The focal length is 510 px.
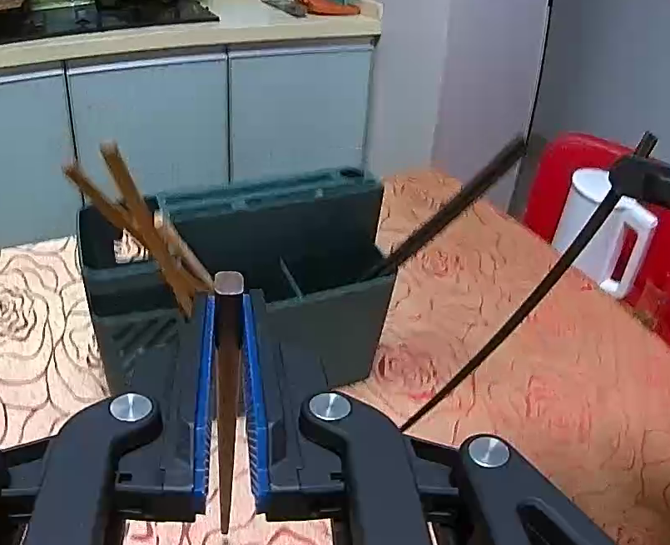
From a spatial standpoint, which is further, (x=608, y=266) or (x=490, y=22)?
(x=490, y=22)

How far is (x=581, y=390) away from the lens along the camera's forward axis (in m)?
0.442

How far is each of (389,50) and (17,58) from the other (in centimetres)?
86.7

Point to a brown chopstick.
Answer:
(227,406)

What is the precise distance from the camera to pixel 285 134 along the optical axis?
48.99 inches

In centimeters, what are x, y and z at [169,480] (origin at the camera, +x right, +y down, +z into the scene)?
(-2.2, 3.0, 6.6)

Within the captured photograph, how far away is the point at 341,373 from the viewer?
0.415 meters

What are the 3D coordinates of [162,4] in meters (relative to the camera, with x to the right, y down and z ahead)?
(-0.439, -0.706, 1.169)

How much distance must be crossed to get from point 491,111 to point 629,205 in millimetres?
455

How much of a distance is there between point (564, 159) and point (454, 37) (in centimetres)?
34.2

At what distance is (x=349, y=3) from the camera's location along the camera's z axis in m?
1.220

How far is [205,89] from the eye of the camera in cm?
107.9

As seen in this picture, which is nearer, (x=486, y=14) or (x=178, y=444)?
(x=178, y=444)

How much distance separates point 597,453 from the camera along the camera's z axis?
385 millimetres

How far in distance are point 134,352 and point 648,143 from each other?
313mm

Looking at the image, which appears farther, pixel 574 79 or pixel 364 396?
pixel 574 79

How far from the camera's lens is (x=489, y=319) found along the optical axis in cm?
51.1

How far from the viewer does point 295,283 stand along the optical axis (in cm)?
38.6

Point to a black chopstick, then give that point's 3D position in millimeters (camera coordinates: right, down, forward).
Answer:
(459, 206), at (85, -42, 338)

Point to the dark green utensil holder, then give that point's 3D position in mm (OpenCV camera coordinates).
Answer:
[297,306], at (-24, 22, 337)
